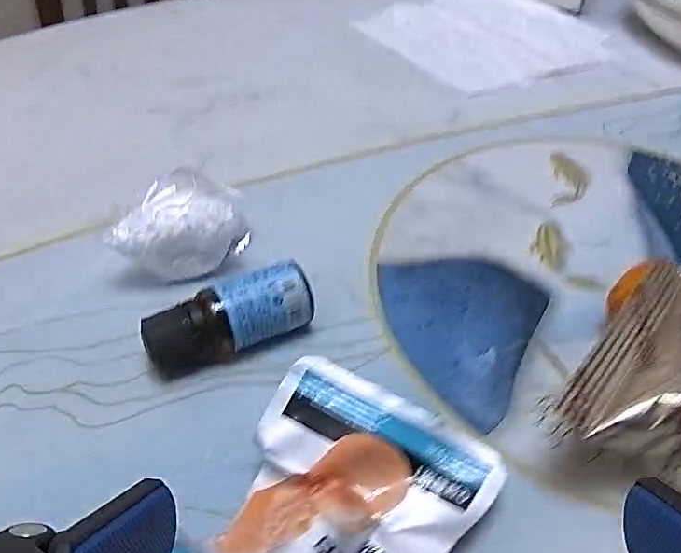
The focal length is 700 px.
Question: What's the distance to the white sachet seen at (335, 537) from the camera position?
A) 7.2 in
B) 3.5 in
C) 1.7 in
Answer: A

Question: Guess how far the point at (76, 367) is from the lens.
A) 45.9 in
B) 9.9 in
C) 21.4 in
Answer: B

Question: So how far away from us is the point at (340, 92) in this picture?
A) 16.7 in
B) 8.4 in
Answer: A

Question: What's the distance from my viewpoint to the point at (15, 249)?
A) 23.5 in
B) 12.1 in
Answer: B

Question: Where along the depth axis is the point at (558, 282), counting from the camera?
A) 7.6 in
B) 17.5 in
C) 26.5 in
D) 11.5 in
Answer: D

